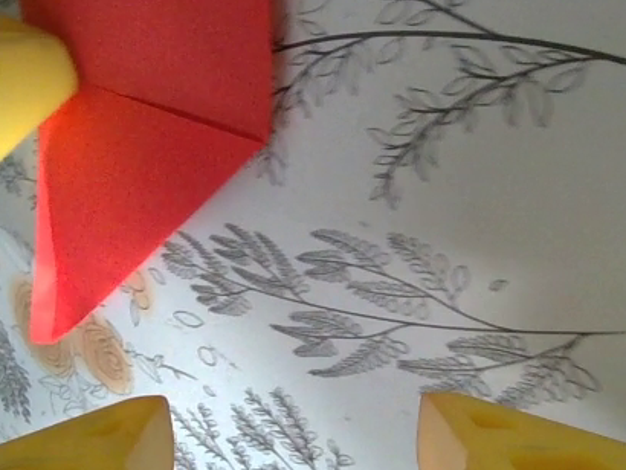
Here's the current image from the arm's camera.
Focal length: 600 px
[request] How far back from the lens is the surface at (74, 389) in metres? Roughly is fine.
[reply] 0.22 m
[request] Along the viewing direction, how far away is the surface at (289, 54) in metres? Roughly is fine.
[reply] 0.11 m
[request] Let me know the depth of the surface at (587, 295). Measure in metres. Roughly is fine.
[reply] 0.10 m
